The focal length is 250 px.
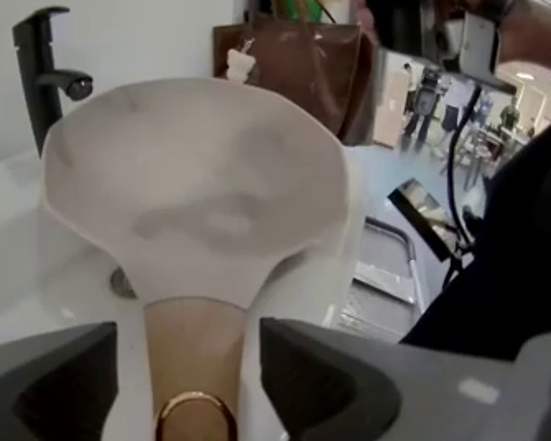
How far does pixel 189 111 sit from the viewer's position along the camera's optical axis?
308 mm

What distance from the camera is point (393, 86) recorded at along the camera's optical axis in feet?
8.883

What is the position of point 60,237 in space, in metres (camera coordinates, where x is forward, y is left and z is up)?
(0.222, 0.254, -0.026)

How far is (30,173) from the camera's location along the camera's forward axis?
0.651 ft

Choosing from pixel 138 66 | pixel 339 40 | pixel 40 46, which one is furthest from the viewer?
pixel 339 40

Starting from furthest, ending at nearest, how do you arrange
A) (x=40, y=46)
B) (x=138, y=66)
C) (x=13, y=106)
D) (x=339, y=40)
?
(x=339, y=40) > (x=138, y=66) > (x=13, y=106) > (x=40, y=46)

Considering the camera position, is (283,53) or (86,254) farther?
(283,53)

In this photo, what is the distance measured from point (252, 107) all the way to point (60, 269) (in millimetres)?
334

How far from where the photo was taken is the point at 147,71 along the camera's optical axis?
0.387 m

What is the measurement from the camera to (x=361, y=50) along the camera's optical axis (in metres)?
0.488

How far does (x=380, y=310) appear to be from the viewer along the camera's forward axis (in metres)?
0.906

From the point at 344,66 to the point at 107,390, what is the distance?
618mm

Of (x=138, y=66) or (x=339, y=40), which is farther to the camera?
(x=339, y=40)

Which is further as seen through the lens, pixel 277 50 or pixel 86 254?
pixel 277 50

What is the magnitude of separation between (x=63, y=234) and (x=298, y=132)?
32.1cm

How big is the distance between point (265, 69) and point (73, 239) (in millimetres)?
538

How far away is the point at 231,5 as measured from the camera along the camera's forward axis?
1.677ft

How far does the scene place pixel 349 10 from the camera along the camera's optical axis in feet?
1.995

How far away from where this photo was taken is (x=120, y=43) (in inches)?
12.11

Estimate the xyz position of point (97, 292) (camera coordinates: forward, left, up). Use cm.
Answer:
(24.1, 20.6, -9.3)

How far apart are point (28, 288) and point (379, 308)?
3.269 ft

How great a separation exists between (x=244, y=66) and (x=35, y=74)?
458 millimetres

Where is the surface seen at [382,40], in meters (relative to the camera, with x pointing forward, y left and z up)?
(0.195, -0.104, 0.150)
